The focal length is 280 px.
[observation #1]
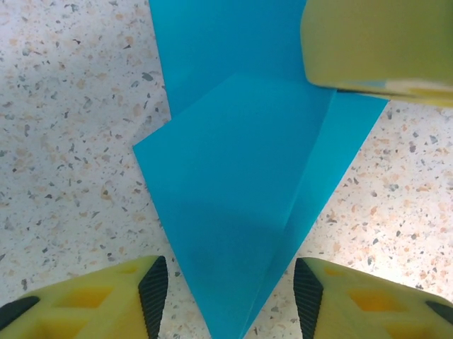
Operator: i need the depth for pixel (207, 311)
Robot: roughly 10.6 cm
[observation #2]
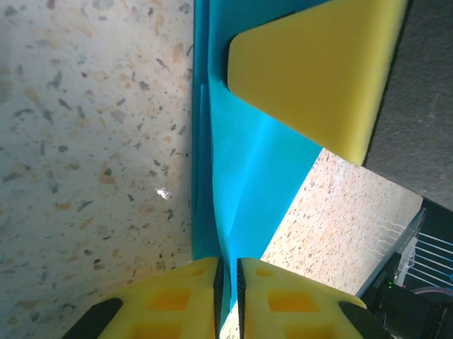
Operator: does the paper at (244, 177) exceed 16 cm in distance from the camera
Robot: no
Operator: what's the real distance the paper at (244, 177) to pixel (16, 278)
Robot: roughly 7.3 cm
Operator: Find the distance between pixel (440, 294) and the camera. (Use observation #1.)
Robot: roughly 11.0 cm
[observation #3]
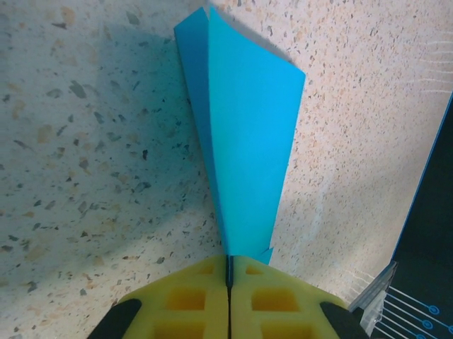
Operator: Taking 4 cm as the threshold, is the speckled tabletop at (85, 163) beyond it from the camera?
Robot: yes
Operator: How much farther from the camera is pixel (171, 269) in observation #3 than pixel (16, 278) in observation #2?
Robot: 6.2 cm
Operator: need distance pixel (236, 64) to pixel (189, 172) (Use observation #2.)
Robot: roughly 3.6 cm
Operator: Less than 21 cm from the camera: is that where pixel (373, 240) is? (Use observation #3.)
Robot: no
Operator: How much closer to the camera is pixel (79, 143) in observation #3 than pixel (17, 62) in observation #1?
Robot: 3.5 cm
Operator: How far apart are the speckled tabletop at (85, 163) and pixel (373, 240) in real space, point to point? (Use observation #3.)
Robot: roughly 41.0 cm
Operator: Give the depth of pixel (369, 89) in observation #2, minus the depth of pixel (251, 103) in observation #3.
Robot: -6.6 cm
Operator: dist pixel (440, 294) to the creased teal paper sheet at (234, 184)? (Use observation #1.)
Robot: roughly 9.4 cm
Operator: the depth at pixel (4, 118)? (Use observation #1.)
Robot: roughly 11.4 cm
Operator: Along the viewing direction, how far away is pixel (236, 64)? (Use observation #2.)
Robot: roughly 7.1 cm
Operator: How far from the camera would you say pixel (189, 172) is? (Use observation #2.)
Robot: roughly 8.8 cm
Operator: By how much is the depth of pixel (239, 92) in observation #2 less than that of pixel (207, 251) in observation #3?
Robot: 6.4 cm
